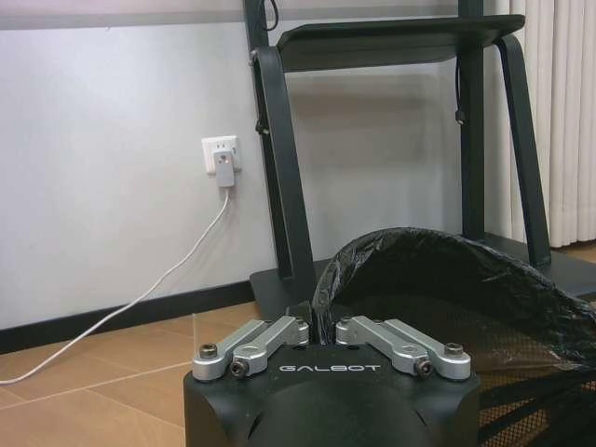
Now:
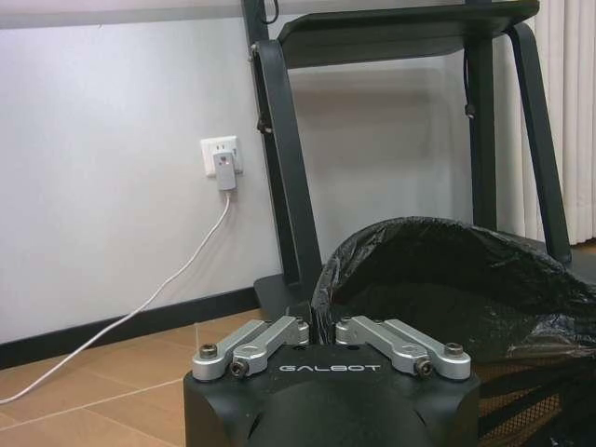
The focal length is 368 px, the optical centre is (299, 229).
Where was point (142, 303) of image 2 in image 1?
[142, 293]
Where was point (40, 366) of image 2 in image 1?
[44, 350]
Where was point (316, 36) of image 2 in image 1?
[312, 45]
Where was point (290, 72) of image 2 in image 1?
[288, 76]
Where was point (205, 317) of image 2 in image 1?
[202, 308]
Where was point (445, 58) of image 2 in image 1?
[439, 65]
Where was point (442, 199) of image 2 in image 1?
[433, 201]
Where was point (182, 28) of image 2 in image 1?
[187, 31]
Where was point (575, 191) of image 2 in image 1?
[561, 196]
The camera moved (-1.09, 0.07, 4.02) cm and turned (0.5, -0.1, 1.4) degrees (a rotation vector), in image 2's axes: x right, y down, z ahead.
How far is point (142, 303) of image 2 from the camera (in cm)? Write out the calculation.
In image 1: (142, 293)
Lens distortion: small
With the camera's turn undone = (142, 293) rotated by (-0.5, 0.1, -1.4) degrees = (144, 300)
Disparity in y = 300 - 303 = -3 px, too small to triangulate
Estimated depth ≈ 86.6 cm
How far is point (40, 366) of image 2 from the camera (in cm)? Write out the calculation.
In image 1: (44, 350)
Lens distortion: small
With the camera's turn undone = (44, 350) rotated by (-0.5, 0.1, -1.4) degrees = (47, 360)
Disparity in x = 47 - 40 = 7 px, too small to triangulate
Estimated depth ≈ 78.9 cm
